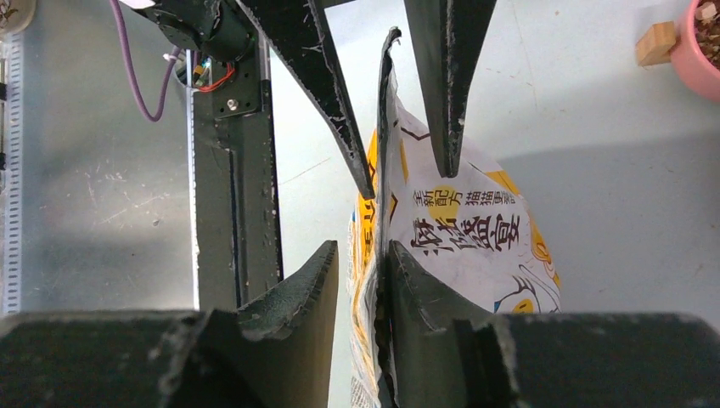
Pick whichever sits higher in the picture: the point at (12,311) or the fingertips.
In the picture, the fingertips appear higher than the point at (12,311).
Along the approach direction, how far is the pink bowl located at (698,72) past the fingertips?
The approach-axis offset between the TCP and the pink bowl located at (698,72) is 20.6 cm.
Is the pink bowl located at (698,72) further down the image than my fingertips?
No.
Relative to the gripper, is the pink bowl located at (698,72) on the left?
no
